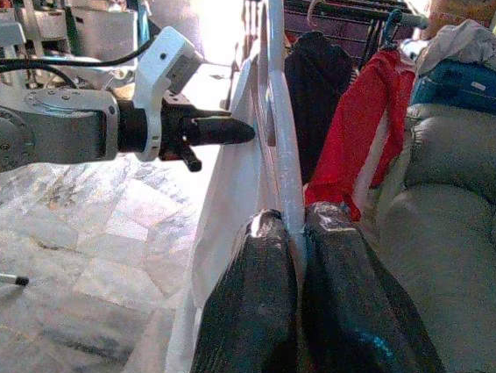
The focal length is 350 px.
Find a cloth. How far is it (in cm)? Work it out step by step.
Location: (365, 137)
Edge pixels: (342, 201), (398, 52)
Apparent size = √((398 - 342)² + (201 - 52)²) = 159 px
Physical size ≈ 35.0 cm
Depth = focal length × physical size / apparent size = 350 × 35.0 / 159 = 77.0 cm
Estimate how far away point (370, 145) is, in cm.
82.5
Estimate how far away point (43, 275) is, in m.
1.039
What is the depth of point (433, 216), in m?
0.809
